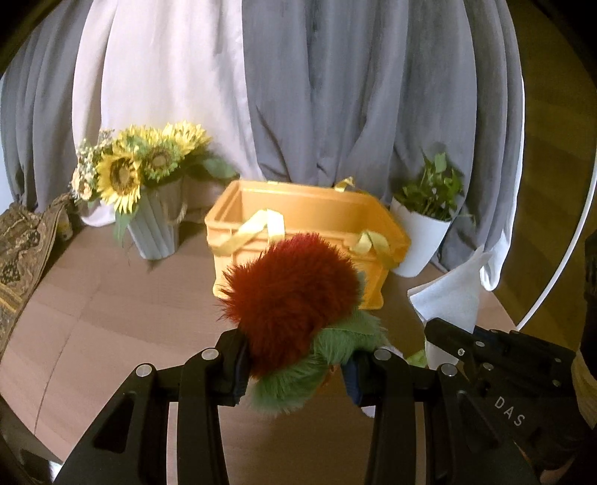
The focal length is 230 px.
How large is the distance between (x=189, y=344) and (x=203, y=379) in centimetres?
26.4

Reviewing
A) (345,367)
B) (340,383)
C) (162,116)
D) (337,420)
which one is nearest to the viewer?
(345,367)

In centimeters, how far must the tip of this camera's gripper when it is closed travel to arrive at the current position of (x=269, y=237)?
16.0

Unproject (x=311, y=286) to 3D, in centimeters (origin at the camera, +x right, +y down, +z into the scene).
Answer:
(0.6, 1.3, 9.1)

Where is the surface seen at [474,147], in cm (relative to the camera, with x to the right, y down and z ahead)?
(40.6, -23.9, 36.1)

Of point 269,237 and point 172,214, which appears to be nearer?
point 269,237

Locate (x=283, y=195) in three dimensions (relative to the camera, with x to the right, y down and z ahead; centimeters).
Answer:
(-2.5, -11.1, 43.2)

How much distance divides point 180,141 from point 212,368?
15.44 inches

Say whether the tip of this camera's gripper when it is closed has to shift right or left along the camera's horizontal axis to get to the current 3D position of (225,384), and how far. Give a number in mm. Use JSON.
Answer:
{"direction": "left", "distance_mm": 23}

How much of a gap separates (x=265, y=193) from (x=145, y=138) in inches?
9.74

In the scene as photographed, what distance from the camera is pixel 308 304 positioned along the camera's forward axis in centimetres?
8.7

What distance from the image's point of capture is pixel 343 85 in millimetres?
379

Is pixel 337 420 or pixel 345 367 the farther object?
pixel 337 420

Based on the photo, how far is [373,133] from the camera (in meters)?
0.397

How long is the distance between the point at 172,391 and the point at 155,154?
33.3cm

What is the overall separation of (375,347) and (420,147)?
0.519 meters

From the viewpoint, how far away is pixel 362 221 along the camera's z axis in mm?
460

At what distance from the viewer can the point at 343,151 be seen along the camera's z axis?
1.571ft

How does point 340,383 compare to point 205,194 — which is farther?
point 205,194

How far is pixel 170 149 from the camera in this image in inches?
11.29

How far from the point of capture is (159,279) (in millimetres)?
373

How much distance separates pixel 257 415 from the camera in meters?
0.217

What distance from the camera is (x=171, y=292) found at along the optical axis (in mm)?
352

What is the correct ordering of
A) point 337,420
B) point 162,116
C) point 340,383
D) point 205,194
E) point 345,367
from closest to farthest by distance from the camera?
1. point 345,367
2. point 337,420
3. point 340,383
4. point 162,116
5. point 205,194

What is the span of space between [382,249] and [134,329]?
380 millimetres

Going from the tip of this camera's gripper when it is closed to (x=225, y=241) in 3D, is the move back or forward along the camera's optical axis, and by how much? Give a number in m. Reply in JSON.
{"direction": "forward", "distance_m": 0.150}

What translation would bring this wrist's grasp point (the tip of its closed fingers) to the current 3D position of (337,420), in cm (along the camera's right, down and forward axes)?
(5.0, 16.6, 9.0)
